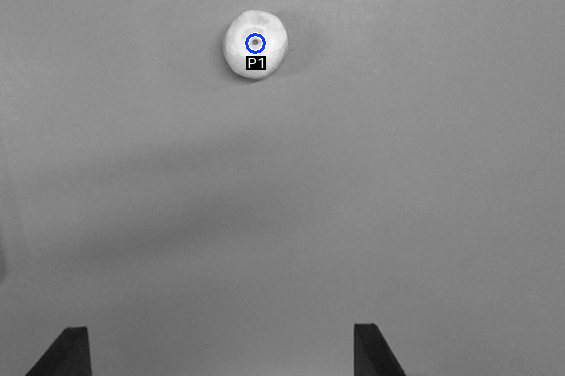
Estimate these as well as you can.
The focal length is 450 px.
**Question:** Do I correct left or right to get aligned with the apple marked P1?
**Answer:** right

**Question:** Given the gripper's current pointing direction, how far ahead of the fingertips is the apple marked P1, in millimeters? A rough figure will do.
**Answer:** 387

